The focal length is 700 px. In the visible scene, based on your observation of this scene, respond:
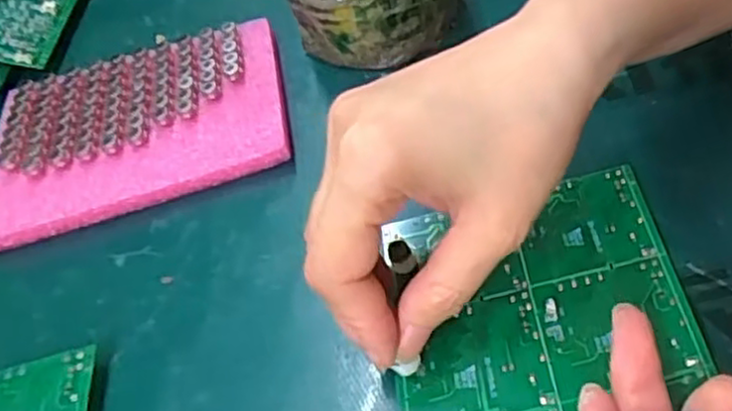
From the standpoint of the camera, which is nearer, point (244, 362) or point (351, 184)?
point (351, 184)

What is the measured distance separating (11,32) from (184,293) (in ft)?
0.74

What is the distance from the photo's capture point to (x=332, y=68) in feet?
1.29

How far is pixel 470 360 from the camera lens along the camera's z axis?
25.6 cm

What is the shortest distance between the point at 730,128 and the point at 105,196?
11.48 inches

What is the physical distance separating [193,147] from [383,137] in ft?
0.57

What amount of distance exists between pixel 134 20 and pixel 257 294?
0.23m

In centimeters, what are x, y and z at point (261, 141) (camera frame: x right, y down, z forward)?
(-4.8, -3.2, 35.0)

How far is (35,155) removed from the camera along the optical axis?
1.237 ft

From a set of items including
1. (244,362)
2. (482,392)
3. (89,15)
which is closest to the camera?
(482,392)

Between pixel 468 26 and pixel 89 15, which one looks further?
pixel 89 15

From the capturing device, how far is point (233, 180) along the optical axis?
0.35 m

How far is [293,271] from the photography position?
313 mm

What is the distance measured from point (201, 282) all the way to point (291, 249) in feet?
0.13

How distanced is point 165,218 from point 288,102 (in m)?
0.08

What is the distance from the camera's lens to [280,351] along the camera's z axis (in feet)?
0.95

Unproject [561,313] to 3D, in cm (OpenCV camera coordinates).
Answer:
(7.3, 4.0, 25.5)

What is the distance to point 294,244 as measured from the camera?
12.78 inches

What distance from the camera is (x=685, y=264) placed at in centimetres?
26.1

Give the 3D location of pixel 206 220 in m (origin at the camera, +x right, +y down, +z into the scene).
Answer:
(-0.070, 0.006, 0.343)

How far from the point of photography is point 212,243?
13.14 inches

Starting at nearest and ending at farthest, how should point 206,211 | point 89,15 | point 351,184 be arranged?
point 351,184, point 206,211, point 89,15
